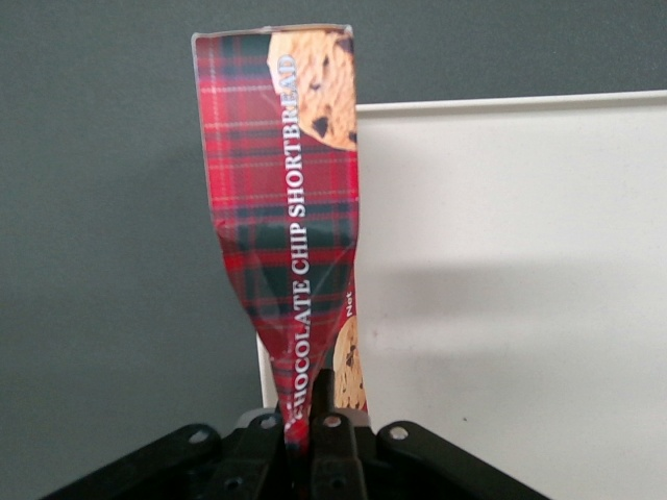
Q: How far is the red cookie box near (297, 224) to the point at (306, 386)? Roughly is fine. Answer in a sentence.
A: The actual distance between the red cookie box near (297, 224) and the point at (306, 386) is close to 43 millimetres.
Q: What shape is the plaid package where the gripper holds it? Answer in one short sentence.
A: It is pinched in and narrows towards the gripper.
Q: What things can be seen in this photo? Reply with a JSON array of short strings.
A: ["red plaid box of chocolate chip shortbread", "black gripper", "white tray-like object", "dark grey surface"]
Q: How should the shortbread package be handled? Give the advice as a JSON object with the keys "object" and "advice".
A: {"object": "shortbread package", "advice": "Hold it with a light grip, since the thin box crushes easily and the cookies inside could break."}
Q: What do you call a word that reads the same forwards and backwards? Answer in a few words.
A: A palindrome
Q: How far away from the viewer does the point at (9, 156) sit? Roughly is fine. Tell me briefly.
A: The depth of the point at (9, 156) is 222 millimetres.
